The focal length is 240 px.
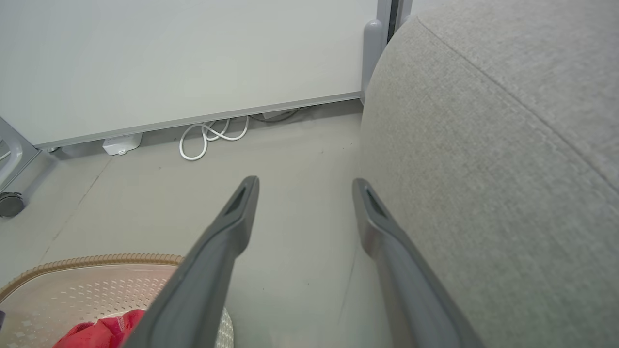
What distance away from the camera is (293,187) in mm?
525

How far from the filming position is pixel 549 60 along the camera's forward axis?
11.7 centimetres

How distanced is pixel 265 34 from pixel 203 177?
35.5 centimetres

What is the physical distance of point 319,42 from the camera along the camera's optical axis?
0.510 metres

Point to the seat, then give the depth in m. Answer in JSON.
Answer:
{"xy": [484, 169], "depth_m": 0.120}

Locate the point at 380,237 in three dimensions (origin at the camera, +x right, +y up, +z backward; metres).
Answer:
(0.022, -0.020, -0.074)

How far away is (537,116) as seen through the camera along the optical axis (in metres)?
0.106

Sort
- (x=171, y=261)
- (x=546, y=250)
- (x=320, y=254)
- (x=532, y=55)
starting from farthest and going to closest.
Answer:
(x=320, y=254), (x=171, y=261), (x=532, y=55), (x=546, y=250)

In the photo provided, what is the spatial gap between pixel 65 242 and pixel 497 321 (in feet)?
2.391

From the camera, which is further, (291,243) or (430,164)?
(291,243)

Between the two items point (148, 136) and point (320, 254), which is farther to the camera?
point (148, 136)

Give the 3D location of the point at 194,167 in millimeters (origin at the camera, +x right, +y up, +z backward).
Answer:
(-296, 17, -599)

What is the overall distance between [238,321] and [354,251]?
21.6cm

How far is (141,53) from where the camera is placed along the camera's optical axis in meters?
0.484

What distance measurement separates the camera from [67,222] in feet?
1.707

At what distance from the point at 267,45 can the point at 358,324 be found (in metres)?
0.546

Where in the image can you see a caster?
(9, 203)

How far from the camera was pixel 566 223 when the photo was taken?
84 mm

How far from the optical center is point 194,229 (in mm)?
478
